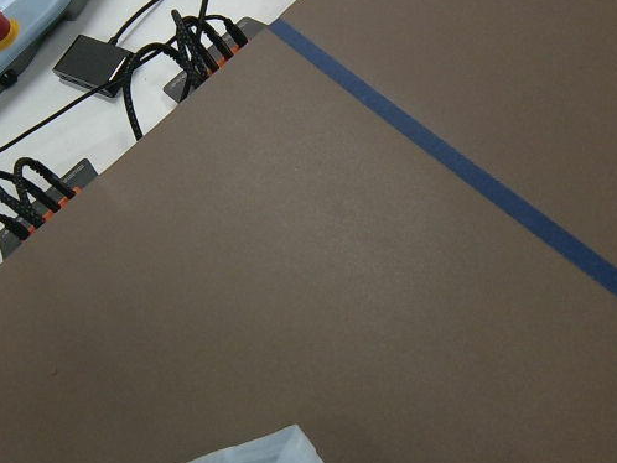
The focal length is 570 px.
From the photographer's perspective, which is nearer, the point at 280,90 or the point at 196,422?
the point at 196,422

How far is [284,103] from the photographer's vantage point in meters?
0.320

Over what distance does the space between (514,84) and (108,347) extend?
0.795 feet

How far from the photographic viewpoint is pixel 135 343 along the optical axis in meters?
0.281

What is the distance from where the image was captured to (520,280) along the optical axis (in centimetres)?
25.0

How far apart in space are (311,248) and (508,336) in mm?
98

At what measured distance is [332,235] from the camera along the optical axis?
0.918 ft

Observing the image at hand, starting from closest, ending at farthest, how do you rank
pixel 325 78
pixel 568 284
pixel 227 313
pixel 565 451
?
pixel 565 451 → pixel 568 284 → pixel 227 313 → pixel 325 78

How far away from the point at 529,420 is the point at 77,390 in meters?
0.207

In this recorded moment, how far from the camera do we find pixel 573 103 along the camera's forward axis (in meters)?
0.278

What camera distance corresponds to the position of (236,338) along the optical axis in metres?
0.270

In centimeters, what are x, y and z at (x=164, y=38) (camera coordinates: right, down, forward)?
(-12.9, -17.2, 51.0)

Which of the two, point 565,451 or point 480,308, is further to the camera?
point 480,308

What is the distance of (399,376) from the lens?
0.245 metres

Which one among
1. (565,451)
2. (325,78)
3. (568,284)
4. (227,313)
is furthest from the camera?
(325,78)

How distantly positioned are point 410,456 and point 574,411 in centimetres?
6.6

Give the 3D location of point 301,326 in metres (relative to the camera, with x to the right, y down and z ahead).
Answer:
(-0.003, 0.044, 0.264)

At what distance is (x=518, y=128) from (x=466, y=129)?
24 millimetres

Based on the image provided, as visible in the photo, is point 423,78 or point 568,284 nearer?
point 568,284

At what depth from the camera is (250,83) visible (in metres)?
0.332

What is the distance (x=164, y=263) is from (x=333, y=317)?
0.096 meters

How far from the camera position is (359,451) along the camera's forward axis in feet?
0.774

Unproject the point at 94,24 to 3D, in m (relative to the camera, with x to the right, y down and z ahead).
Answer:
(-0.201, -0.195, 0.537)
